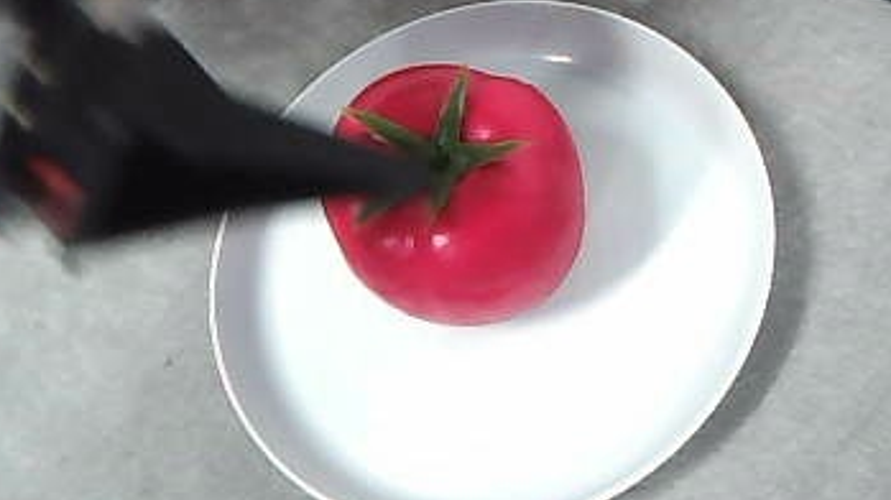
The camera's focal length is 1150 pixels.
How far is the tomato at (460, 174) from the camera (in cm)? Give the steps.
True size ~ 7.4 cm
Edges: (438, 323), (477, 71)
Size in pixels = sqrt((477 - 438)**2 + (323 - 71)**2) = 255 px
Distance = focal length * true size / size in pixels = 1150 * 7.4 / 255 = 33.4 cm
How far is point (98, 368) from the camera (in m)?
0.418
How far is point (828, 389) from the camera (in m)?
0.336
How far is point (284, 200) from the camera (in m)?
0.271
